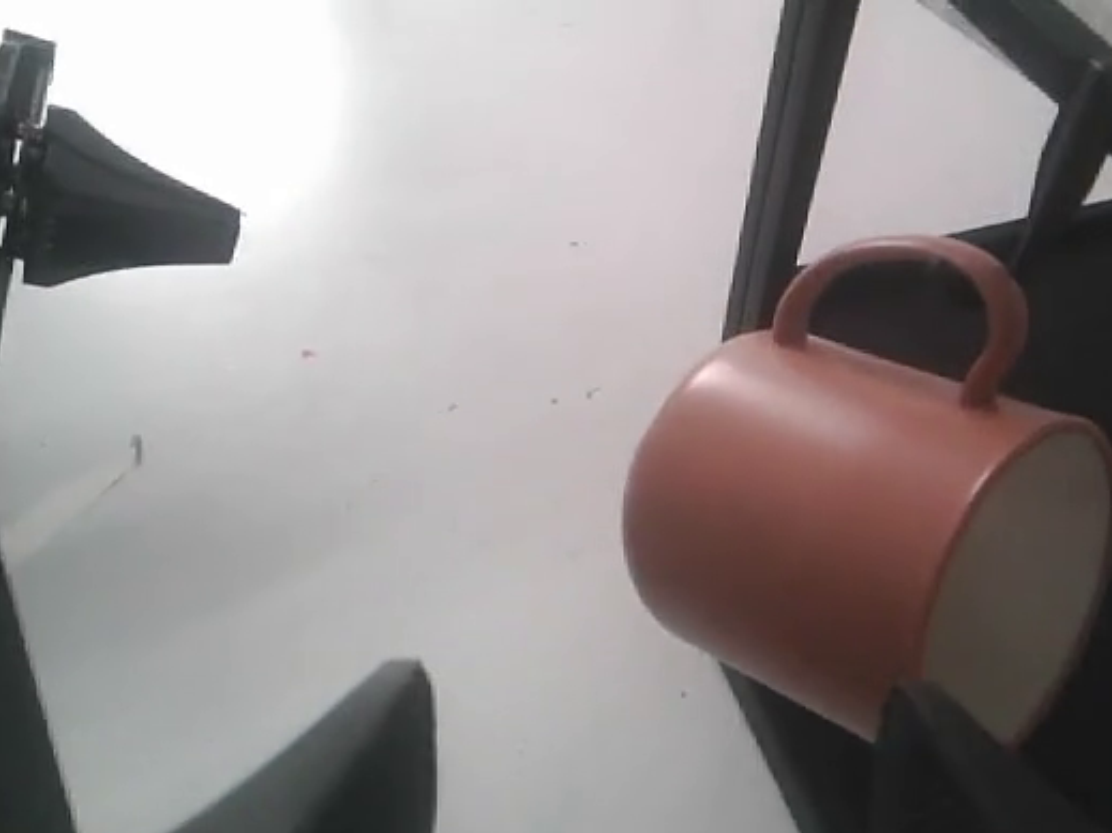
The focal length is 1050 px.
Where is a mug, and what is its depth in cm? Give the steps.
Location: (836, 538)
Edge pixels: (776, 689), (1015, 286)
Size in pixels = sqrt((1015 - 776)**2 + (689 - 286)**2) = 469 px
True size ~ 10.1 cm
Depth = focal length * true size / size in pixels = 1050 * 10.1 / 469 = 22.6 cm
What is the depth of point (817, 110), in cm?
30.0
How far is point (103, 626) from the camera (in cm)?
45.6
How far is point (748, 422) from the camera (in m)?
0.239
